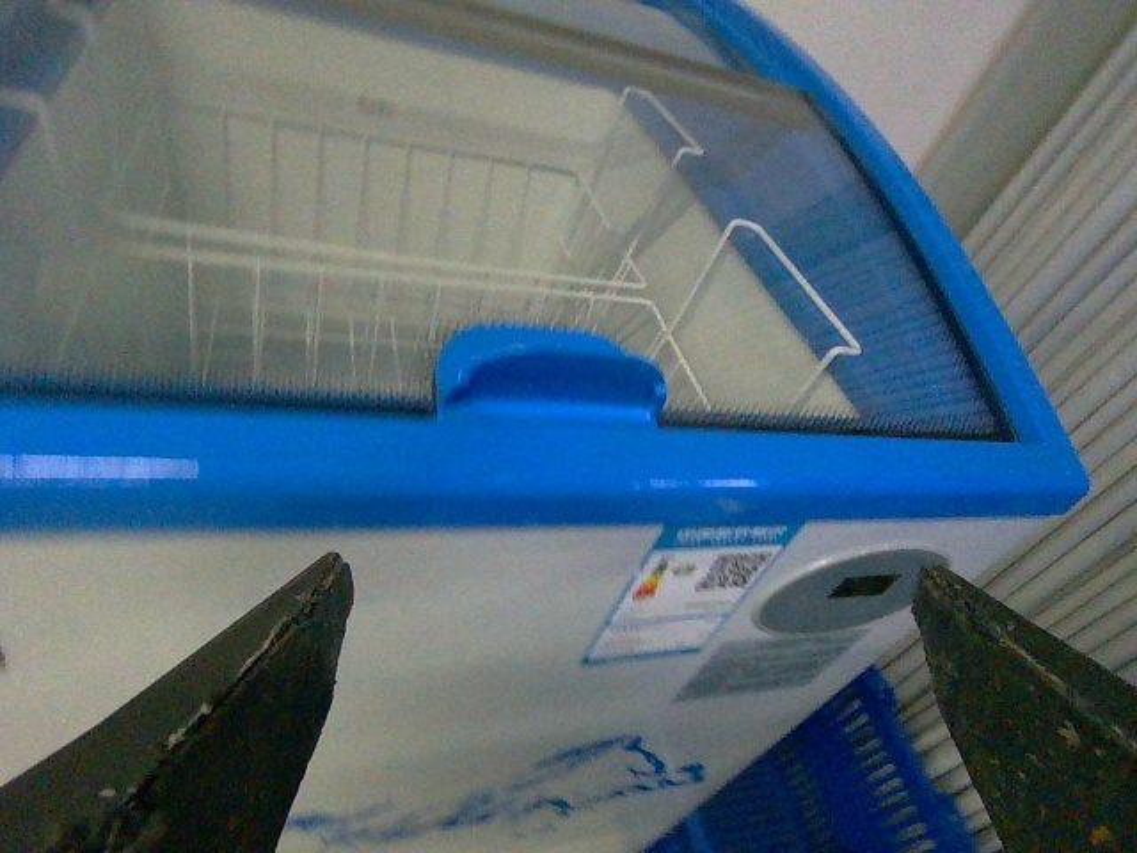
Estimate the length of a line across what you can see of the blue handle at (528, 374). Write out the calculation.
Actual size ~ 7.9 cm
Edge pixels: (435, 370), (664, 381)
Size in pixels = sqrt((664 - 435)**2 + (381 - 370)**2) = 229 px
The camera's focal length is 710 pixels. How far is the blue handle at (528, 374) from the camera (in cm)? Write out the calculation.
Distance from the camera = focal length * actual size / size in pixels = 710 * 7.9 / 229 = 24.5 cm
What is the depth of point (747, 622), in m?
0.327
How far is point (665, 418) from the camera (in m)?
0.261
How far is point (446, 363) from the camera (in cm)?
22.6
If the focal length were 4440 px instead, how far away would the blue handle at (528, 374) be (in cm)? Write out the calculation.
Distance from the camera = focal length * actual size / size in pixels = 4440 * 7.9 / 229 = 153.2 cm
